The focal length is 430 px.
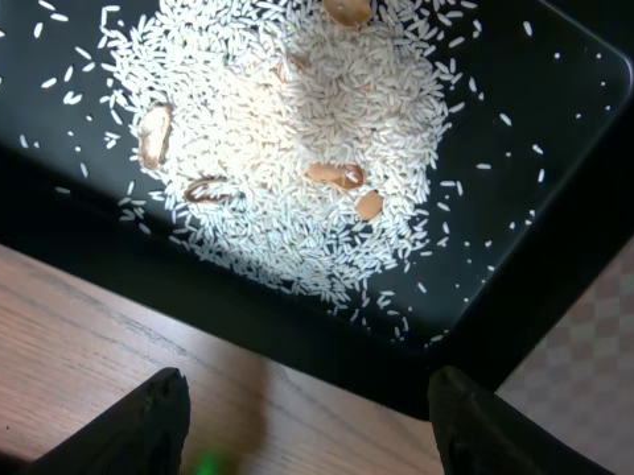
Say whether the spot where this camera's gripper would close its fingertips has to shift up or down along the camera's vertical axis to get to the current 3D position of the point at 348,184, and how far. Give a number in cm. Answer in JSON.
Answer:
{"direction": "up", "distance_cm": 5.8}

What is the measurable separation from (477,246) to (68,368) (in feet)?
0.758

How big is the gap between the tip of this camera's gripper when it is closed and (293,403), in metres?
0.168

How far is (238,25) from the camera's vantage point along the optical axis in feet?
0.555

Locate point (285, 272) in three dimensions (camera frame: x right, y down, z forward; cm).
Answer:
(-1.5, 1.7, 21.3)

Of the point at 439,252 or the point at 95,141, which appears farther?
the point at 439,252

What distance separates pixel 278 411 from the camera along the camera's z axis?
0.830 ft

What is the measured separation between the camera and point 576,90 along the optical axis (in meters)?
0.184

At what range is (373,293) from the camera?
0.720ft

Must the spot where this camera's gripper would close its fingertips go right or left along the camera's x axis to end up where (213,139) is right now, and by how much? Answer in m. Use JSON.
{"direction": "left", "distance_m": 0.041}

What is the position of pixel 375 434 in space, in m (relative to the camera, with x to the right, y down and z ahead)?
(0.036, 0.121, 0.262)

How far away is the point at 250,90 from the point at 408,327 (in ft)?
0.467

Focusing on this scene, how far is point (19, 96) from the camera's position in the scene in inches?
7.01

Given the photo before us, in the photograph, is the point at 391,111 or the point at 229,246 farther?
the point at 229,246

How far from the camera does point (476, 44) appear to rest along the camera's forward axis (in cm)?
17.6

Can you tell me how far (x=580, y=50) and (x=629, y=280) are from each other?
0.119 m

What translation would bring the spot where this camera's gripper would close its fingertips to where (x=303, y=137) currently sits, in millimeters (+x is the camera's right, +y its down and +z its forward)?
(-3, -77, 90)

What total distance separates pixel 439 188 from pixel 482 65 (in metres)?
0.054

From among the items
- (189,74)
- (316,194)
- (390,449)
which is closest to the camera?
(189,74)

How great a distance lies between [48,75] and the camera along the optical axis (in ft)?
0.574

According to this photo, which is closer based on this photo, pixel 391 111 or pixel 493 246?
pixel 391 111

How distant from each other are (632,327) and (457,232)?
0.381 ft

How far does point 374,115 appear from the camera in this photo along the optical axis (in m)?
0.182

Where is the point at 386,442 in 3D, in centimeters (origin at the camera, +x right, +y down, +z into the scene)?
(4.3, 12.7, 26.5)

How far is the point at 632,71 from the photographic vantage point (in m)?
0.181

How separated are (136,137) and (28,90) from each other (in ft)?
0.158

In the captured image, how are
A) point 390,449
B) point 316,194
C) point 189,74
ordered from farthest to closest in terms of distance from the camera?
point 390,449
point 316,194
point 189,74
